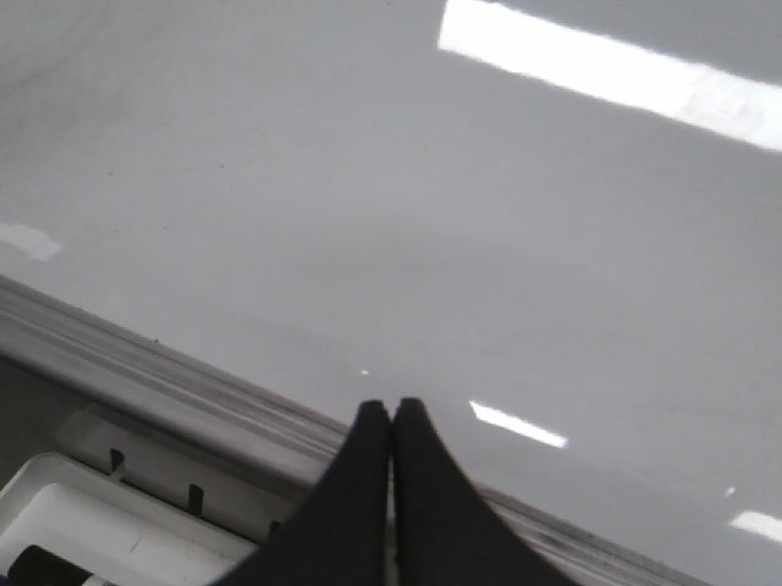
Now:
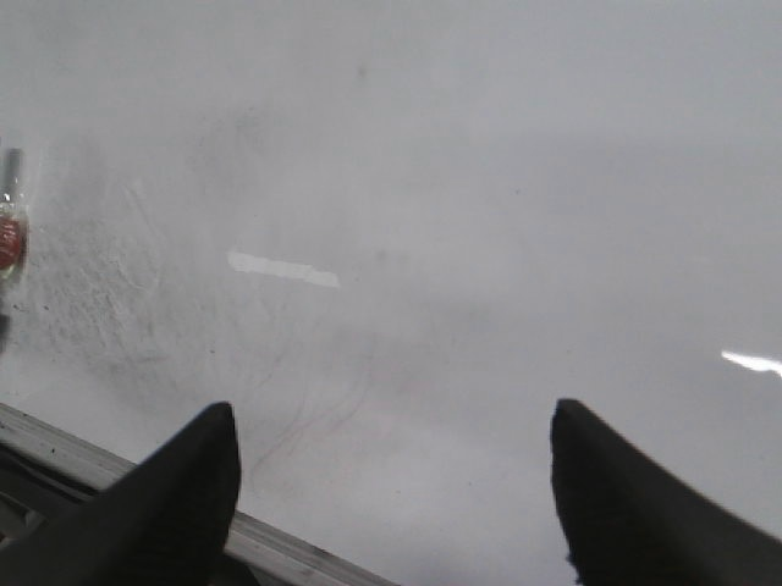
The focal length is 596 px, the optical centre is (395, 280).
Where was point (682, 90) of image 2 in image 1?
out of view
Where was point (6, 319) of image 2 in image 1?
out of view
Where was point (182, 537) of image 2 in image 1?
on the gripper
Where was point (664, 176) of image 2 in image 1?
out of view
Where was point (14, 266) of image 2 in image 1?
out of view
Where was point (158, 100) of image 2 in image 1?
out of view
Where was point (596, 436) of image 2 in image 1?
on the gripper
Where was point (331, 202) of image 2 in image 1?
out of view
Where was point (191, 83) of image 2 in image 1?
out of view
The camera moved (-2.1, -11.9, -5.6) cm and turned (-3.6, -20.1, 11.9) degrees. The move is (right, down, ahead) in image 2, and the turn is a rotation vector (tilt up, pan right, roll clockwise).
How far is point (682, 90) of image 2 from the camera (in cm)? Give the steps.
In image 1: out of view, so can't triangulate
Estimated depth ~ 20.2 cm
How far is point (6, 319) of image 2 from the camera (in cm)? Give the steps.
In image 1: out of view, so can't triangulate
Estimated depth ~ 35.3 cm
